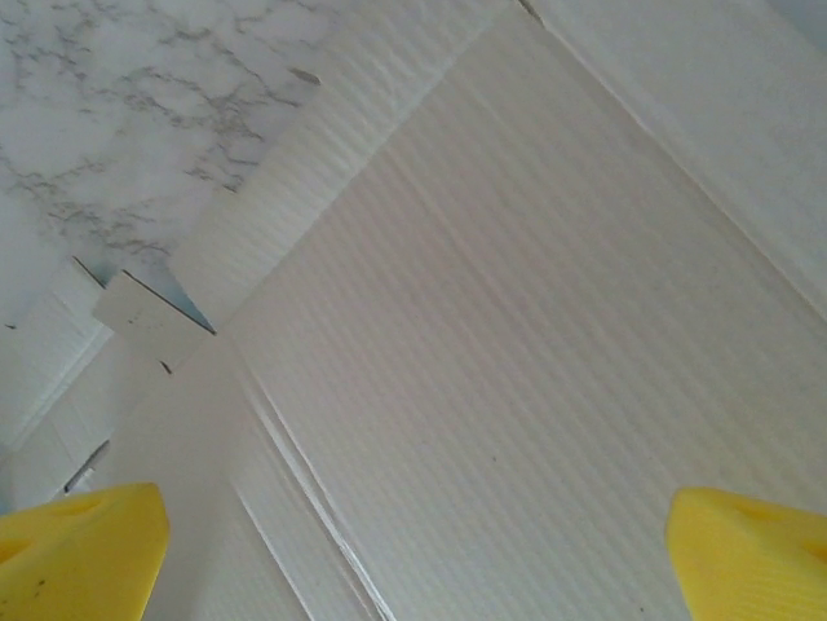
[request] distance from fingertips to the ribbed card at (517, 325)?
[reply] 5.4cm.
